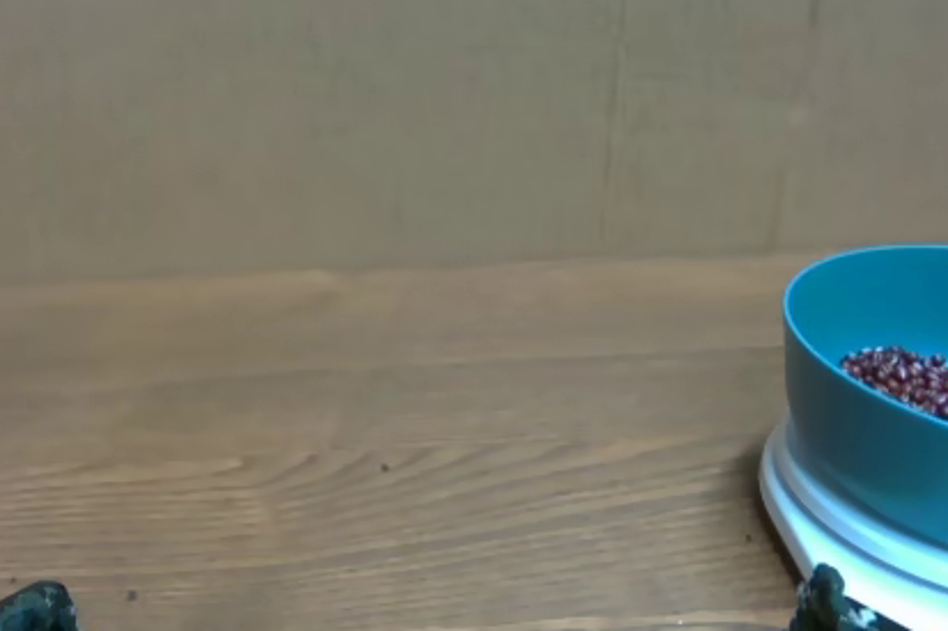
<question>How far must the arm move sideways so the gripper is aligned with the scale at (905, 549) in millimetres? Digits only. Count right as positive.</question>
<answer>+172</answer>
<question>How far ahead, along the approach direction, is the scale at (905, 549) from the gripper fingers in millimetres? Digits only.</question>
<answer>148</answer>
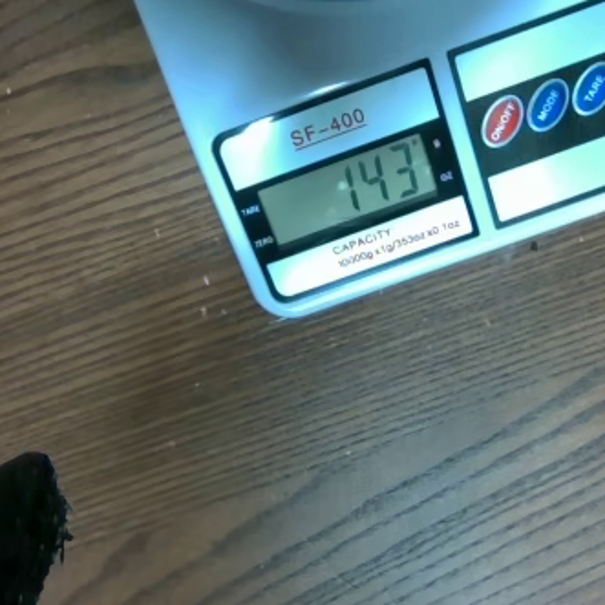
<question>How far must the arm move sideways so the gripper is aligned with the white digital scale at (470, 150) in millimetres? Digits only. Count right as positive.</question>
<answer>+36</answer>
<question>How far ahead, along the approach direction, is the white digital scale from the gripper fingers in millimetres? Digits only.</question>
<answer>108</answer>
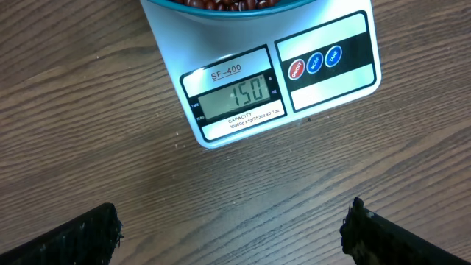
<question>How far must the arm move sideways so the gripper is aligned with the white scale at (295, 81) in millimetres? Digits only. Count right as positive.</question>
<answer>+45</answer>
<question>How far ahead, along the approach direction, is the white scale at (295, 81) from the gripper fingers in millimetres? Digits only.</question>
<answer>109</answer>
